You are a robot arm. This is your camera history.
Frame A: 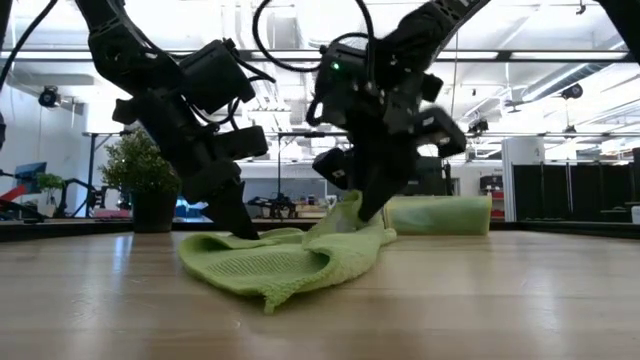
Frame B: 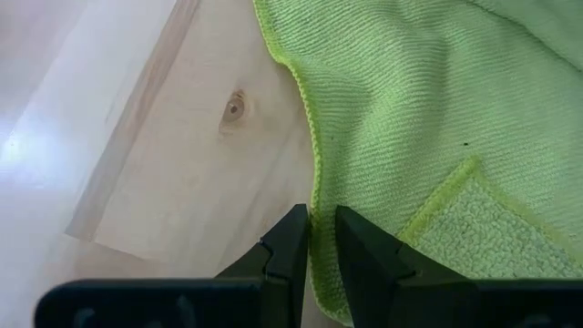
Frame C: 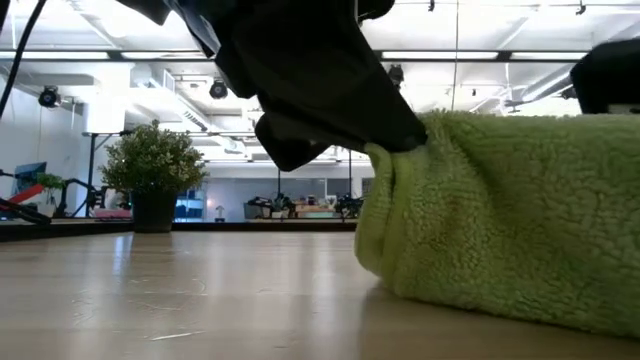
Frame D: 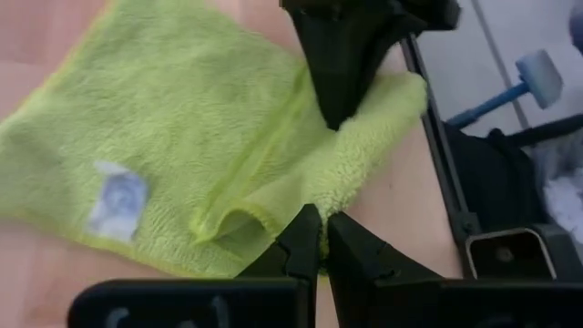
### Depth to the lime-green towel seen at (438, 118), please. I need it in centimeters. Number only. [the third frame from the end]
11.2

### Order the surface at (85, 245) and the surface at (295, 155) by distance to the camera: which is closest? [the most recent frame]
surface at (85, 245)

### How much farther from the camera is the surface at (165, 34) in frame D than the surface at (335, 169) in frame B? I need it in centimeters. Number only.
5.3

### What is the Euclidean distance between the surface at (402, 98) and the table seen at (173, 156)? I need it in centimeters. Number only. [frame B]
8.9

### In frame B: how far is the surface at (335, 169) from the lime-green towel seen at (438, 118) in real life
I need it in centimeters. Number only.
4.5

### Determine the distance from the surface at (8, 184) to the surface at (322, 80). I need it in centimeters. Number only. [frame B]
12.4

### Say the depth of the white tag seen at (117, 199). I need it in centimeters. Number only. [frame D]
12.7

